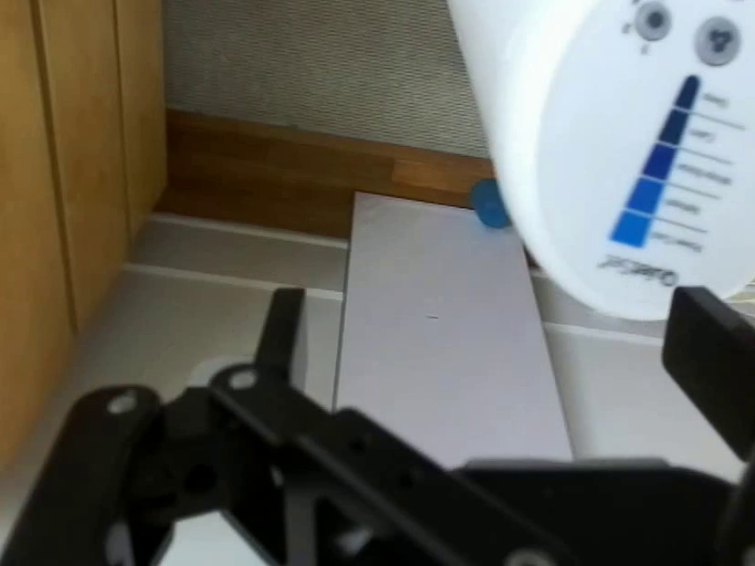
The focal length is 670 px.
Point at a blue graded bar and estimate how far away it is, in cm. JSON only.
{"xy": [632, 229], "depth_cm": 23.4}
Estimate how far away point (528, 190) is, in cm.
23.2
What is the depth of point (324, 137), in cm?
128.4
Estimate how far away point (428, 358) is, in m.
1.034
